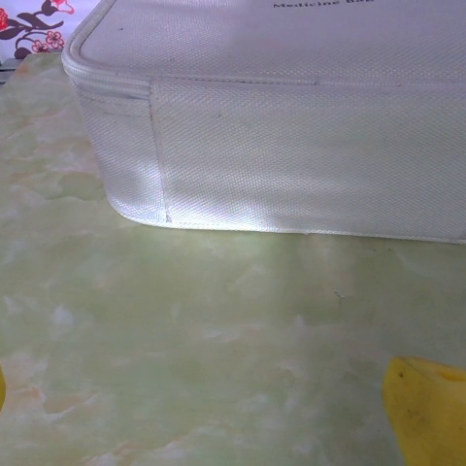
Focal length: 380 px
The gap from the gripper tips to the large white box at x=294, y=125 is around 0.110 m.
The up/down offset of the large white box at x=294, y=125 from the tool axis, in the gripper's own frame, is 0.033 m up.
